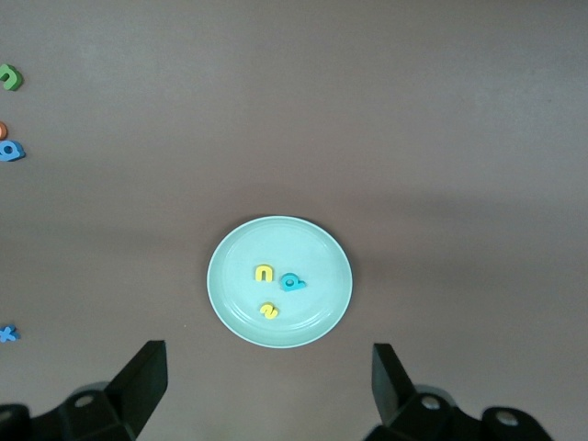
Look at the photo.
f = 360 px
Compared with the jaws, the blue plate at (299, 250) is off to the right.
The fingertips would come level with the blue plate at (299, 250) after a forward move of 327 mm.
